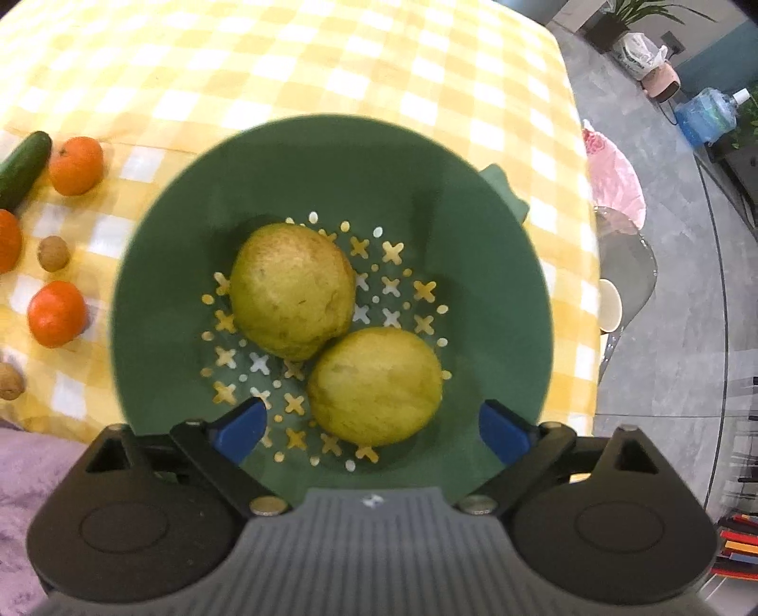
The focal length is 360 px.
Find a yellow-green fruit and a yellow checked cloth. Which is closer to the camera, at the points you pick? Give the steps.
Yellow-green fruit: pixel (374, 388), depth ≈ 15.9 cm
Yellow checked cloth: pixel (159, 80), depth ≈ 20.3 cm
Compare the depths: 15.9 < 20.3
Closer to the camera: yellow-green fruit
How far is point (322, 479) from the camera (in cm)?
18.7
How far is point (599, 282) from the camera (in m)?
0.28
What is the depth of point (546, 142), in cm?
28.1
